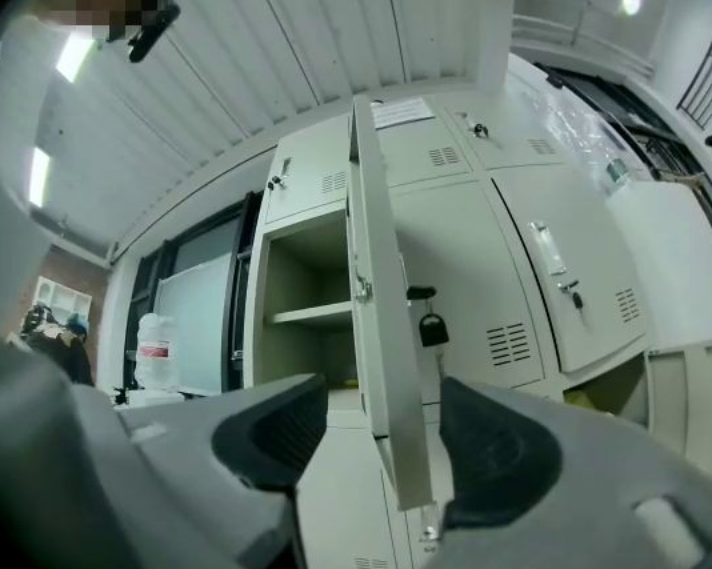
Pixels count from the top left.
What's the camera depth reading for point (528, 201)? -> about 0.31 m
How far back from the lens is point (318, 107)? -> about 1.37 m
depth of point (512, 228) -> about 0.32 m
